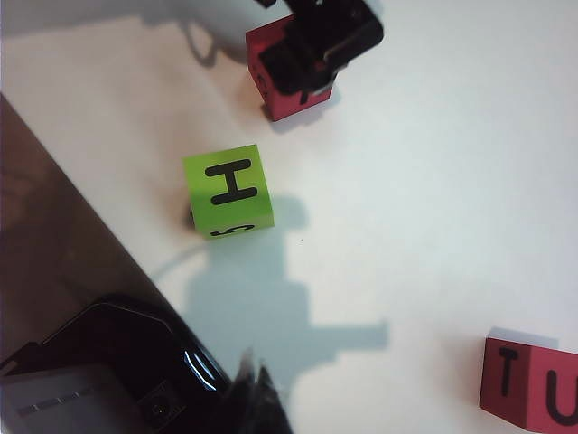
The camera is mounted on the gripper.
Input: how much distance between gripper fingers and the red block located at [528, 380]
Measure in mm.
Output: It's 228 millimetres.
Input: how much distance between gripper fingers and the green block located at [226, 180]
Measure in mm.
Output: It's 189 millimetres.
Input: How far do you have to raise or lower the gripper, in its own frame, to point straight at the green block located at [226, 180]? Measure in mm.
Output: Shift 40 millimetres down.
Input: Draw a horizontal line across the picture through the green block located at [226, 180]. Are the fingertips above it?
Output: No.
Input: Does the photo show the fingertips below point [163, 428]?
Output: No.
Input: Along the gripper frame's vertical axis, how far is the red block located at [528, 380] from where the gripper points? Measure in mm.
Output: Go 136 millimetres down.
